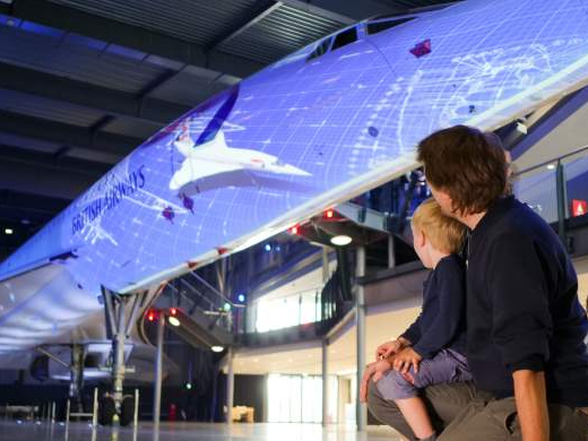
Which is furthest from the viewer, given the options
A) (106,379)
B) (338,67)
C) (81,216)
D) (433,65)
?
(106,379)

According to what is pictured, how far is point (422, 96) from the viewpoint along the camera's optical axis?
471 centimetres

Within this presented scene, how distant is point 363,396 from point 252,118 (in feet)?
13.7

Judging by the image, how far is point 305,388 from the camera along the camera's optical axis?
31325 mm

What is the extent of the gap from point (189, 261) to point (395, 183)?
6652 mm

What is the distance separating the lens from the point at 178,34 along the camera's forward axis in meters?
13.7

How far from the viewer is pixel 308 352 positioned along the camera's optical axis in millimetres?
22169

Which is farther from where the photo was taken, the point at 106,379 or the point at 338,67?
the point at 106,379

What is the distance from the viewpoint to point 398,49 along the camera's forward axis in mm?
5017

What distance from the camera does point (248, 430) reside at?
1279 cm

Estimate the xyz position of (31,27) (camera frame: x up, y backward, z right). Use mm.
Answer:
(3293, -12675, -4490)

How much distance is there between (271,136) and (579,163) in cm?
548

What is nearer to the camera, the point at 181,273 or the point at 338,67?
the point at 338,67

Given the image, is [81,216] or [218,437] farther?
[81,216]

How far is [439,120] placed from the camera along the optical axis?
4.57 meters

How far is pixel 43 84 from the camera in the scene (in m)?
15.5

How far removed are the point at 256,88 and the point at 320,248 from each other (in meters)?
17.6

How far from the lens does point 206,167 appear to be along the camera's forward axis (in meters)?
6.95

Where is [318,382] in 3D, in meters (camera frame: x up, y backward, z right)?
(-7.03, -32.02, 1.05)

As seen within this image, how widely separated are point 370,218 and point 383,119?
29.2 feet

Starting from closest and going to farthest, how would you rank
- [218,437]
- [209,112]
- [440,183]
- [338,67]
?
[440,183] → [338,67] → [209,112] → [218,437]

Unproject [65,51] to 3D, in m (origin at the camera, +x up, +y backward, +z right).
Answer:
(3.33, -14.63, -4.52)

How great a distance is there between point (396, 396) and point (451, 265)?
1.41 feet
